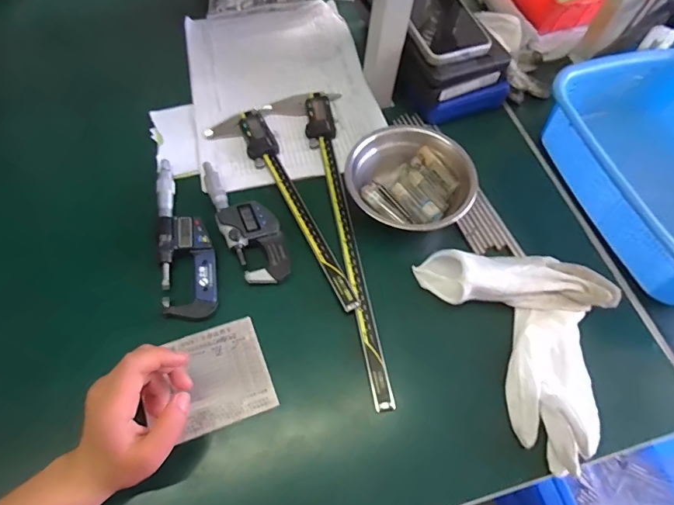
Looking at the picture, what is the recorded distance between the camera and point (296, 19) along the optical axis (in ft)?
2.019

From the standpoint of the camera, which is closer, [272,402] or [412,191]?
[272,402]

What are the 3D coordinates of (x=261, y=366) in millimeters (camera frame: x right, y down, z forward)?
(-69, 103, 376)

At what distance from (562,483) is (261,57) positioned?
33.61 inches

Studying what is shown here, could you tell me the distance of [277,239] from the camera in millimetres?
441

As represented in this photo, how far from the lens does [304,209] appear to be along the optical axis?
46.4cm

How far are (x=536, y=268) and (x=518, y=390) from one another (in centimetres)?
11.4

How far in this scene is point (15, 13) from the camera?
62.0 cm

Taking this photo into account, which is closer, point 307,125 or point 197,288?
point 197,288

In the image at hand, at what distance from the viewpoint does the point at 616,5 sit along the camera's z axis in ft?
1.782

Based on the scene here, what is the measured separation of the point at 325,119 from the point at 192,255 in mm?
223

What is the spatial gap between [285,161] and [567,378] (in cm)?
35.5

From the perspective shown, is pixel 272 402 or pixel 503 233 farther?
pixel 503 233

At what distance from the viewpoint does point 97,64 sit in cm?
63.5

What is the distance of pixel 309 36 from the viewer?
0.605m

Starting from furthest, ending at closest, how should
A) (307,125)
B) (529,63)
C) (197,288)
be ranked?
(529,63), (307,125), (197,288)

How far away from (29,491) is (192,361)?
0.480ft

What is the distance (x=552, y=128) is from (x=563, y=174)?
2.13 inches

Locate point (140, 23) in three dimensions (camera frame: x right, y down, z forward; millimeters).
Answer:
(-292, -333, 657)

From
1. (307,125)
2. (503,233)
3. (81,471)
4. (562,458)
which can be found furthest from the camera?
(307,125)

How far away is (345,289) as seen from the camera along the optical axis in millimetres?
417

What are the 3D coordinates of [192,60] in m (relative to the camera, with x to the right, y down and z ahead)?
(-0.185, -0.239, 0.562)

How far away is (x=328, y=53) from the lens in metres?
0.590
